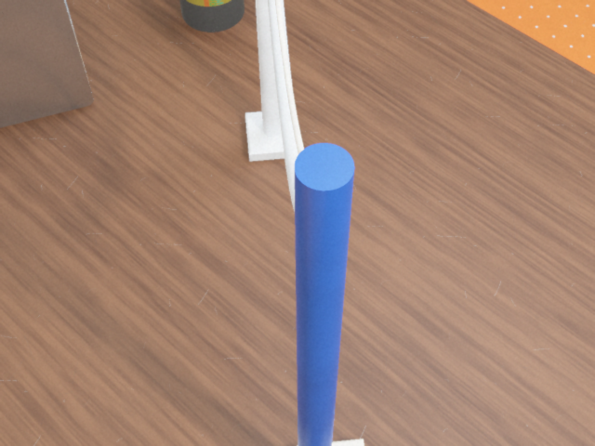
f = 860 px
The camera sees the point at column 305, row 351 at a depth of 0.47 meters.
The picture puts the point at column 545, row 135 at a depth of 0.92 meters.
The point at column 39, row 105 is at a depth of 0.92 meters.
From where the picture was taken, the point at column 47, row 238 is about 0.85 meters away.
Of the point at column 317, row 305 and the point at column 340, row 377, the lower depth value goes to the point at column 317, row 305.
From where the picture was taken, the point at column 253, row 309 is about 0.81 meters away.
